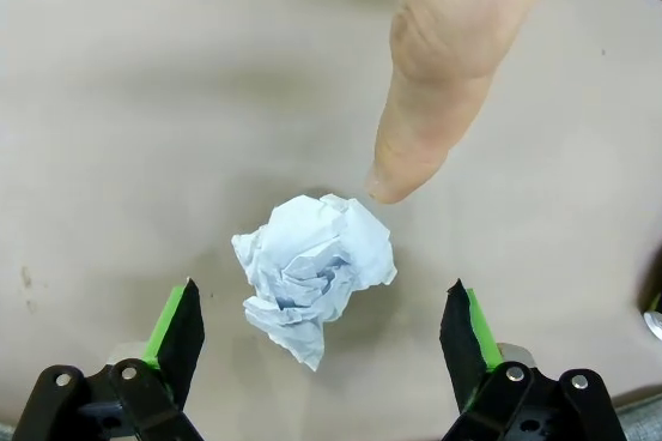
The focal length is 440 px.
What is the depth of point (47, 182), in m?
0.16
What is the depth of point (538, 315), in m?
0.18
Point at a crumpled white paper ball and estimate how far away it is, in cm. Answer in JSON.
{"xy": [317, 271], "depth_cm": 14.6}
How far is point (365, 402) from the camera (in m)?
0.18
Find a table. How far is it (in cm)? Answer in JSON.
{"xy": [92, 133], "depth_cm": 16.3}
